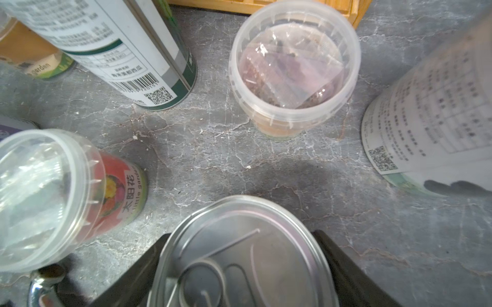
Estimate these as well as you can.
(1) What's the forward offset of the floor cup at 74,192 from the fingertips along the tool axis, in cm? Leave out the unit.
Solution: 0.5
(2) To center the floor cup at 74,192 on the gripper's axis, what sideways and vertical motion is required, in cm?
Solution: left 8.6; up 3.0
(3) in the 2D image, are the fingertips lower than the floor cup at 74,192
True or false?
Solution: True.
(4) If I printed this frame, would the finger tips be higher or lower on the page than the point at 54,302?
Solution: Higher.
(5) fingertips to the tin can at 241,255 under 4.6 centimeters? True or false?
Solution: True.
